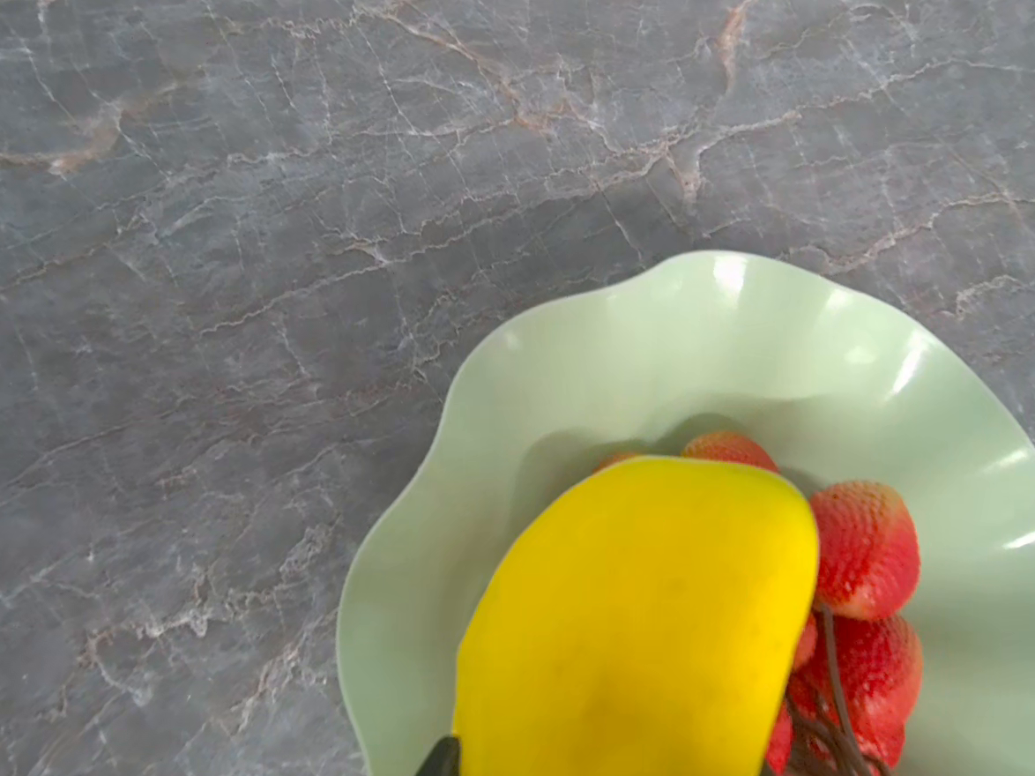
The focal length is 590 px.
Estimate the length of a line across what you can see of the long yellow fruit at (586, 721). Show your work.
Actual span ≈ 4.1 cm
Edges: (457, 696), (762, 757)
Span in the image = sqrt((762 - 457)^2 + (757 - 696)^2) = 311 px
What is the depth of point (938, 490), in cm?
21.3
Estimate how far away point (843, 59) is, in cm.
28.9
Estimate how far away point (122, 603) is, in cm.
19.4
